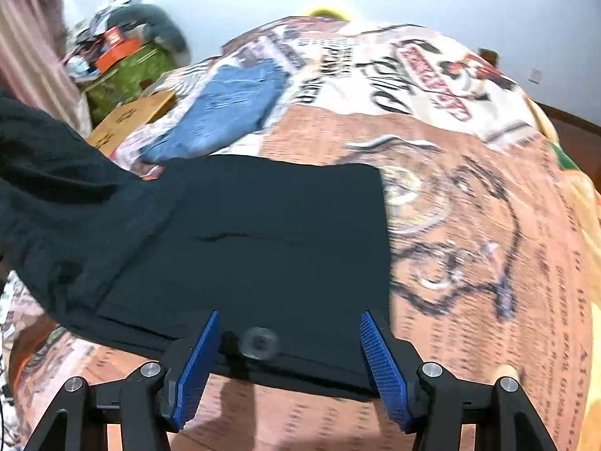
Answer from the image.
The distance from the camera to the black pants located at <261, 241> comes out to 190 millimetres.
Along the camera's viewing axis, the round button located at <258, 341> is 142 millimetres out.
The width across the round button located at <258, 341> works out to 22 millimetres.
The newspaper-print bedspread located at <500, 228> is at a depth of 214 millimetres.
A string stretched from the round button located at <258, 341> to the black pants located at <261, 241> would measure 72 millimetres.
